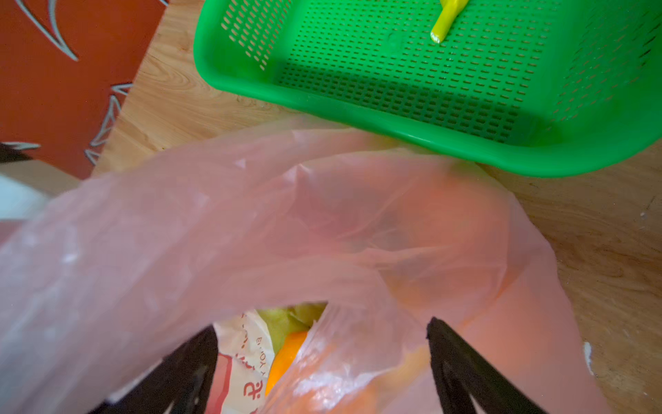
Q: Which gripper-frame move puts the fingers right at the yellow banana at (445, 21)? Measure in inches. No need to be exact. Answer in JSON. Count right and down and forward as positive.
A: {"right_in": 5, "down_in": -5, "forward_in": 9}
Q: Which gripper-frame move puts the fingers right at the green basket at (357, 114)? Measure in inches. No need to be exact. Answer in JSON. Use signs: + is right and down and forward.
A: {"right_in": 1, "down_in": -3, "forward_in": 5}
